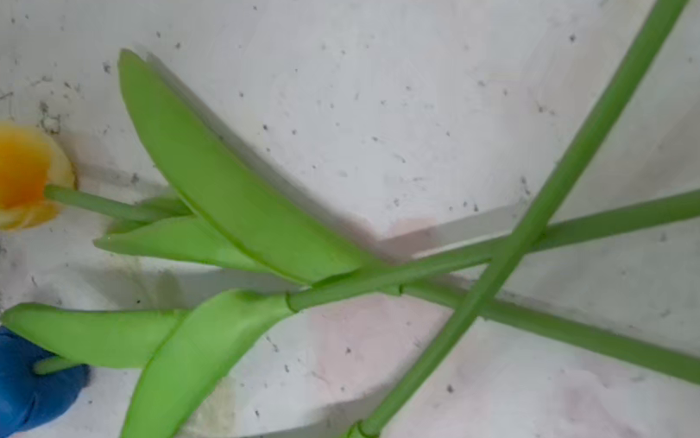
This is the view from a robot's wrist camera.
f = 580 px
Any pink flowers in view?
no

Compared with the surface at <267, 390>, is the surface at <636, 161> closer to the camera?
yes

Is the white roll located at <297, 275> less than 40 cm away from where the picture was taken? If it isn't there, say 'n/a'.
n/a

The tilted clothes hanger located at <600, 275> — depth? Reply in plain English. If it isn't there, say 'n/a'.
n/a

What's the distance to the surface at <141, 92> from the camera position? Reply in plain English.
From the viewpoint of this photo, the surface at <141, 92> is 18.6 cm away.

